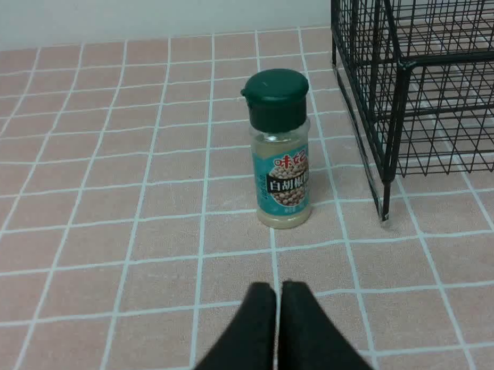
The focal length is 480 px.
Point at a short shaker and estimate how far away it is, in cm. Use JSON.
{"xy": [280, 148], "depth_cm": 28.3}
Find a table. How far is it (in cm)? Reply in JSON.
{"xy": [58, 266], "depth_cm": 31.1}
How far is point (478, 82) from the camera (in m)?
0.451
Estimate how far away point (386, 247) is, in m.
0.310
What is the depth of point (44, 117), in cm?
44.7
